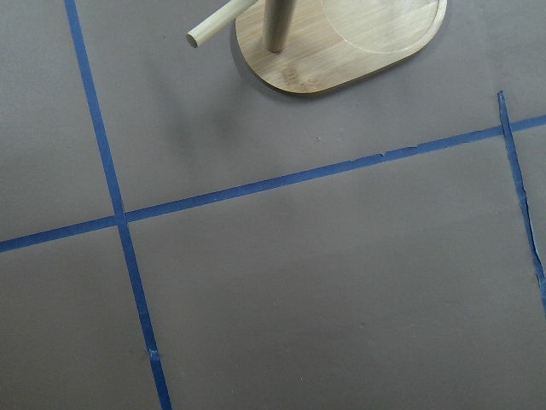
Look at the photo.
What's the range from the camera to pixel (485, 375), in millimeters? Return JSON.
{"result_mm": 408}
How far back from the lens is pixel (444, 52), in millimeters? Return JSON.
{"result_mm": 409}
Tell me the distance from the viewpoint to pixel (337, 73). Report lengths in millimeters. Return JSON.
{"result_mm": 392}
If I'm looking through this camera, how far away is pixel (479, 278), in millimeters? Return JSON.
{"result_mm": 409}
